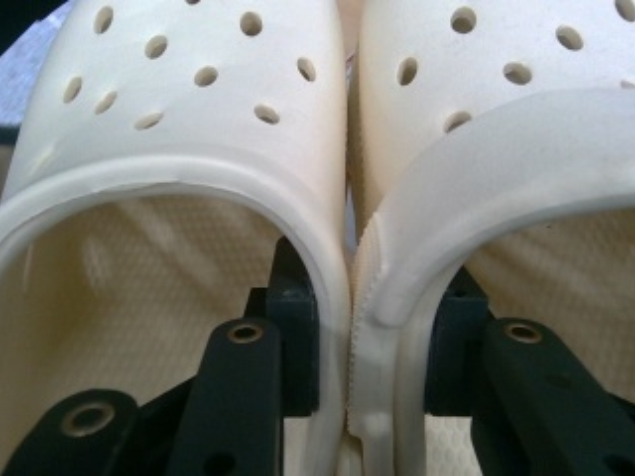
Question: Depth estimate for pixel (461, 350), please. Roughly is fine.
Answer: Approximately 8 centimetres.

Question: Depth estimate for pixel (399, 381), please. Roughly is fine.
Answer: Approximately 8 centimetres.

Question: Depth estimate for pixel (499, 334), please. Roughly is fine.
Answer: Approximately 7 centimetres.

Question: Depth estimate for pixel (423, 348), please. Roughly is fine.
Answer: Approximately 8 centimetres.

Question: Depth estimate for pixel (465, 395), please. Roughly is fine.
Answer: Approximately 8 centimetres.

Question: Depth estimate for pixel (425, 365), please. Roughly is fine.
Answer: Approximately 8 centimetres.

